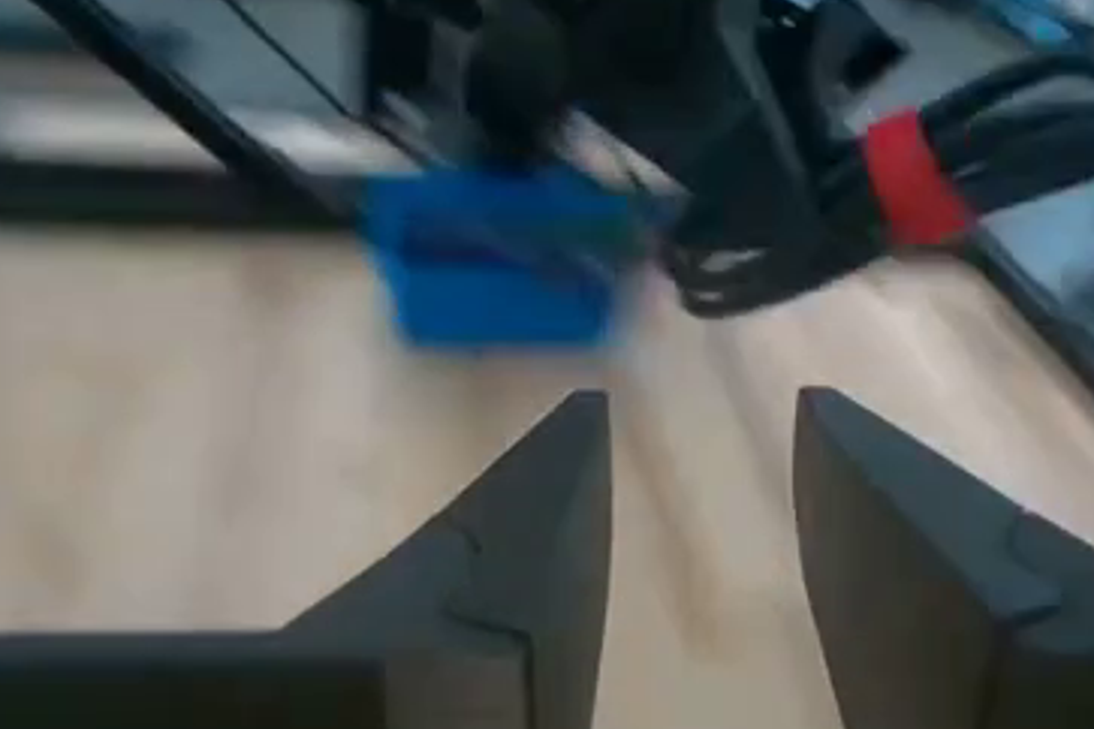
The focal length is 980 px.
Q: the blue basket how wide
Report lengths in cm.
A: 14
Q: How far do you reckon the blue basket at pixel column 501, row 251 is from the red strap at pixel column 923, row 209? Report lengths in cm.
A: 38
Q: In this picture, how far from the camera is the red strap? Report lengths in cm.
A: 21
